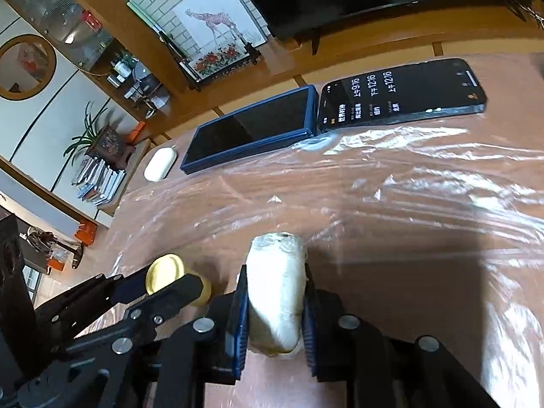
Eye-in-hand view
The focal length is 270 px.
Prompt: If you traced a finger across the picture starting from its right side, would it hit the yellow cup after the crumpled off-white paper wad?
[A] yes [B] no
Response: [A]

Prompt: Which direction, right or left, would the yellow cup need to go to end up on the other side of the crumpled off-white paper wad as seen by the camera?
[A] left [B] right
Response: [B]

Prompt: Moving straight at a fixed speed, which of the crumpled off-white paper wad or the yellow cup would take the camera more seconds to touch?
[A] the crumpled off-white paper wad [B] the yellow cup
Response: [B]

Prompt: With view-space z negative in front of the camera, would the crumpled off-white paper wad or the yellow cup have a z of smaller magnitude? Select the yellow cup or the crumpled off-white paper wad.
[A] the yellow cup [B] the crumpled off-white paper wad
Response: [B]

